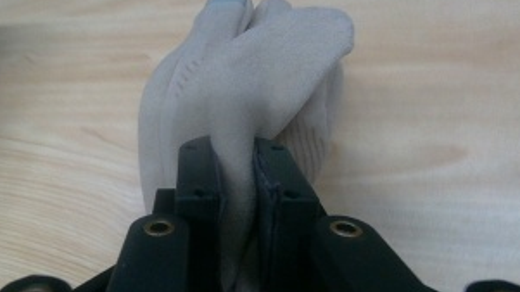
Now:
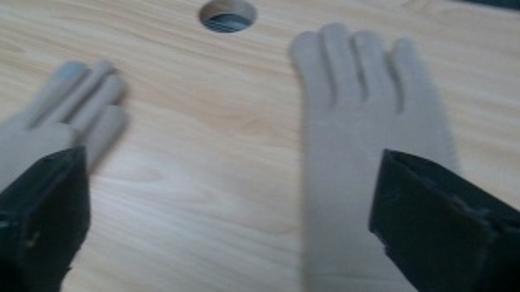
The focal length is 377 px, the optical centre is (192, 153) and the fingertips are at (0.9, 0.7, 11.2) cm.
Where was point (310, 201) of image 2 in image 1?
out of view
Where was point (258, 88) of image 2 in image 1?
[507, 1]
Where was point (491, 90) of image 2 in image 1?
out of view
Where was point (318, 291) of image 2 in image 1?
out of view
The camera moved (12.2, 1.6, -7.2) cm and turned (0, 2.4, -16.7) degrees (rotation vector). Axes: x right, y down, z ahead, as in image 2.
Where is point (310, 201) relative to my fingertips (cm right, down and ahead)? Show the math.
Same point in image 1: out of view, so can't triangulate
Estimated depth ≈ 20.7 cm
Right of the camera = (x - centre x) × depth / focal length = (310 - 192) × 20.7 / 377 = 6.5 cm
Down from the camera = (y - centre y) × depth / focal length = (201 - 153) × 20.7 / 377 = 2.6 cm
Offset = (right, down, depth) - fingertips = (6.5, 2.6, 20.7) - (0.9, 0.7, 11.2) = (5.6, 1.9, 9.5) cm
Between the fingers? no
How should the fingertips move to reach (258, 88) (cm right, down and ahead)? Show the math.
Same point in image 1: (507, 1)
Lens distortion: small
Without the rotation = (507, 1) rotated by (0, -2.4, 16.7) degrees = (510, 98)
Disparity in x = 510 - 258 = 252 px
Pixels from centre = 510 - 192 = 318 px
Depth = (focal length × move right - pixels from centre × move ahead) / disparity = (377 × 12.2 - 318 × (-7.2)) / 252 = (4599.4 - (-2289.6)) / 252 = 6889 / 252 = 27.3 cm
Right of the camera = (x - centre x) × depth / focal length = (258 - 192) × 27.3 / 377 = 4.8 cm
Down from the camera = (y - centre y) × depth / focal length = (88 - 153) × 27.3 / 377 = -4.7 cm
Offset = (right, down, depth) - fingertips = (4.8, -4.7, 27.3) - (0.9, 0.7, 11.2) = (3.9, -5.4, 16.1) cm
Between the fingers? no
